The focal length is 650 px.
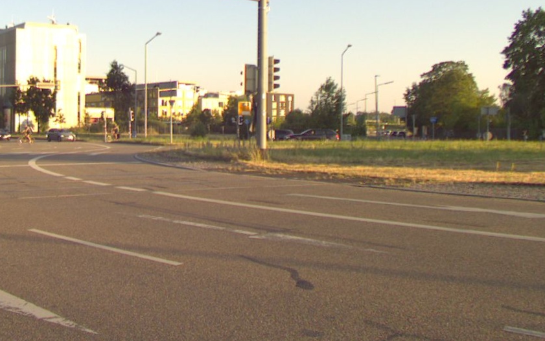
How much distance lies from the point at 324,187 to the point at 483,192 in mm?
3056

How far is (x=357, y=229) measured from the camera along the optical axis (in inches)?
368

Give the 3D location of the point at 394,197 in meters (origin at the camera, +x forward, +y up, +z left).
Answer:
(13.16, -0.46, -2.21)

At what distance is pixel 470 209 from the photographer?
1162cm

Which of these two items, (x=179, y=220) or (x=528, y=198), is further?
(x=528, y=198)

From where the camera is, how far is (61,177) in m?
16.9

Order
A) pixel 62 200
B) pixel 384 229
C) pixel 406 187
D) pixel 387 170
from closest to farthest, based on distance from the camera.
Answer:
pixel 384 229, pixel 62 200, pixel 406 187, pixel 387 170

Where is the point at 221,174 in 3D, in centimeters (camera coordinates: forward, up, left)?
(1822, -12, 142)

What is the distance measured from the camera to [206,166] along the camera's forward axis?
2083 cm

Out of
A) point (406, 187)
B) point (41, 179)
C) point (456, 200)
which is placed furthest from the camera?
point (41, 179)

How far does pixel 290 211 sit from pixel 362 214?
111 centimetres

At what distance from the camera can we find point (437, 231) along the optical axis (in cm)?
926

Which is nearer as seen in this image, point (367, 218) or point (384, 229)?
point (384, 229)

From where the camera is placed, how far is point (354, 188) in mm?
14710

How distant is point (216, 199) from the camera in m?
12.4

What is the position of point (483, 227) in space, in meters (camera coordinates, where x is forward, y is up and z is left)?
(9.73, -0.72, -2.75)

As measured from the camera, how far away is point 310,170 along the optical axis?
62.6ft

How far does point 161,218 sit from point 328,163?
1343 centimetres

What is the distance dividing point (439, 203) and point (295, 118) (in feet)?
227

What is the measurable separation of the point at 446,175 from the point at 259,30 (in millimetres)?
7365

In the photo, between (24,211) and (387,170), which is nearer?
(24,211)

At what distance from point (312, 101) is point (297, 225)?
71.4 metres

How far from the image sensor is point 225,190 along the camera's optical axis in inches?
539
